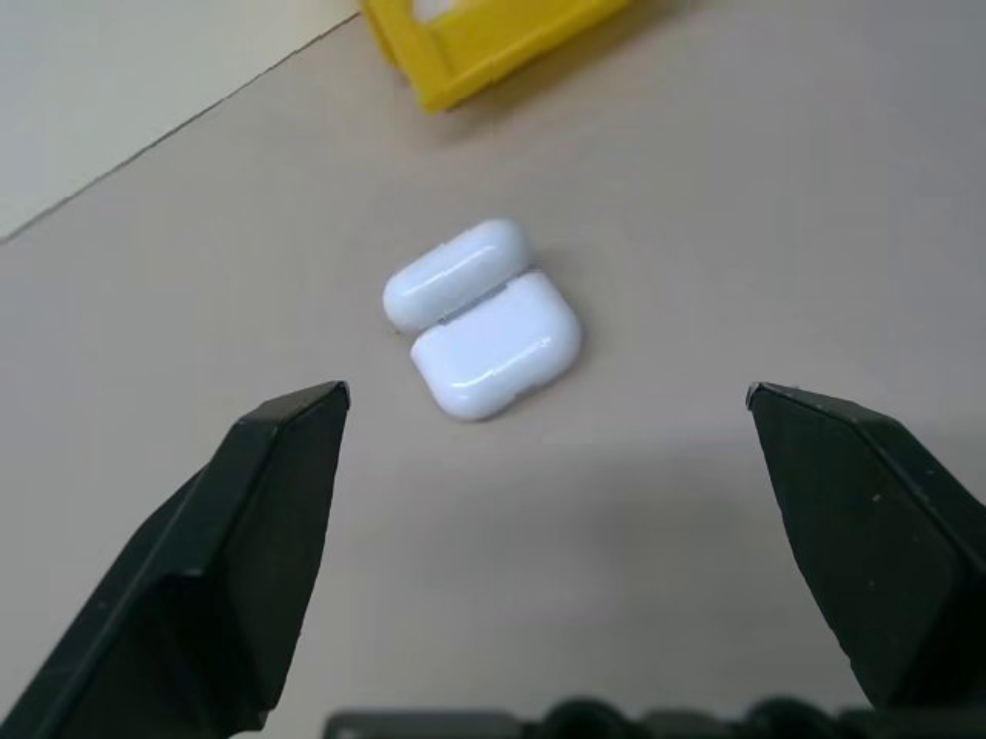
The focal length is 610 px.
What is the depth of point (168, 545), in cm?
6.0
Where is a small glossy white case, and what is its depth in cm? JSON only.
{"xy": [501, 334], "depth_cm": 17.3}
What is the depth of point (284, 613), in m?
0.073
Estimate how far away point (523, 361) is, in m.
0.169
